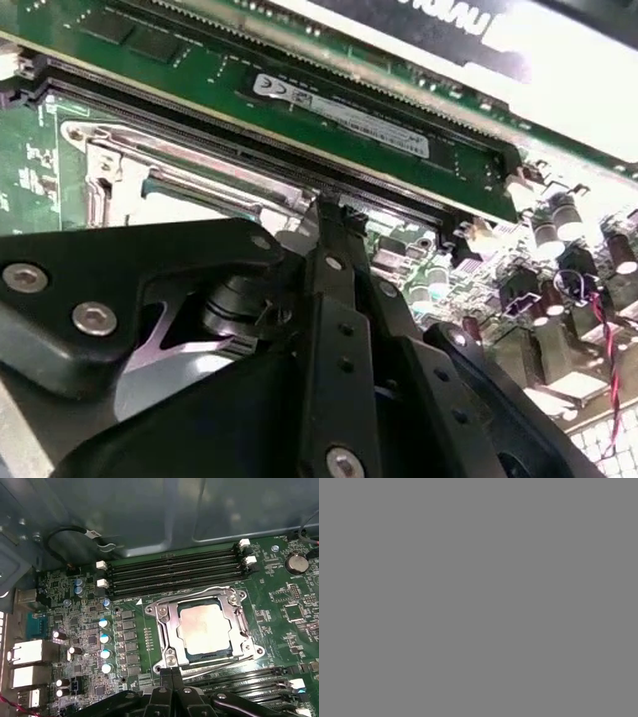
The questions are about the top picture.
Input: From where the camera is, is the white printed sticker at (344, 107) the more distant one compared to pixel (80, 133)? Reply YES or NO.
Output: NO
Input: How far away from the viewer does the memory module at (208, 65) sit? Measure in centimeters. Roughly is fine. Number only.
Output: 12
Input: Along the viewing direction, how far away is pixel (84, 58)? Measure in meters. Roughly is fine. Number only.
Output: 0.11
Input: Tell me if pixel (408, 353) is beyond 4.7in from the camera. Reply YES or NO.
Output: NO
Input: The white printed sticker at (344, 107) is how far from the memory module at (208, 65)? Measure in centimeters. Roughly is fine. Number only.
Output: 4
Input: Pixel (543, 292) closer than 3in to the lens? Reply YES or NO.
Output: NO
